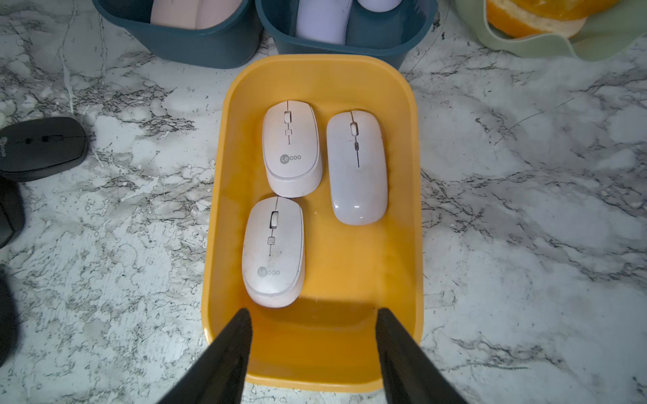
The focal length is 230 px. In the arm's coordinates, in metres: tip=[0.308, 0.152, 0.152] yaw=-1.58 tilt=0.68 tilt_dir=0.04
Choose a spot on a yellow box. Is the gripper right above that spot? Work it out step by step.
Yellow box: at (313, 342)
Spot straight below the gripper: (322, 281)
Offset right in the image: about -0.008 m
Offset up in the image: about -0.049 m
Image right, in the arm's axes = (cos(yaw), sin(yaw)) = (cos(-1.58), sin(-1.58)) = (-0.009, -1.000)
Image up, in the arm's axes = (-sin(yaw), cos(yaw)) = (1.000, -0.009)
Move = offset right * image right + offset up * image up = -0.008 * (-0.009, -1.000) + (-0.049) * (1.000, -0.009) = (-0.049, 0.008) m
Target = tip + move = (0.308, 0.152) + (-0.049, 0.008) = (0.259, 0.160) m
Distance to move = sqrt((-0.049)^2 + 0.008^2) = 0.050 m
Lined up (within 0.02 m)? 0.050 >= 0.02, so no
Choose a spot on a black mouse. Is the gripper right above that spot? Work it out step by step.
Black mouse: at (57, 152)
Spot straight below the gripper: (322, 281)
Offset right in the image: about -0.287 m
Offset up in the image: about 0.122 m
Image right, in the arm's axes = (cos(yaw), sin(yaw)) = (cos(-1.58), sin(-1.58)) = (-0.009, -1.000)
Image up, in the arm's axes = (-sin(yaw), cos(yaw)) = (1.000, -0.009)
Move = offset right * image right + offset up * image up = -0.287 * (-0.009, -1.000) + 0.122 * (1.000, -0.009) = (0.125, 0.286) m
Target = tip + move = (0.308, 0.152) + (0.125, 0.286) = (0.433, 0.438) m
Distance to move = sqrt(0.125^2 + 0.286^2) = 0.312 m
Lined up (within 0.02 m)? 0.312 >= 0.02, so no
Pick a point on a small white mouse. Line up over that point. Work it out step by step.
Small white mouse: at (353, 133)
Spot straight below the gripper: (322, 281)
Offset right in the image: about 0.031 m
Offset up in the image: about 0.129 m
Image right, in the arm's axes = (cos(yaw), sin(yaw)) = (cos(-1.58), sin(-1.58)) = (-0.009, -1.000)
Image up, in the arm's axes = (-sin(yaw), cos(yaw)) = (1.000, -0.009)
Move = offset right * image right + offset up * image up = 0.031 * (-0.009, -1.000) + 0.129 * (1.000, -0.009) = (0.129, -0.032) m
Target = tip + move = (0.308, 0.152) + (0.129, -0.032) = (0.437, 0.120) m
Distance to move = sqrt(0.129^2 + (-0.032)^2) = 0.133 m
Lined up before moving (within 0.02 m)? 0.133 >= 0.02, so no
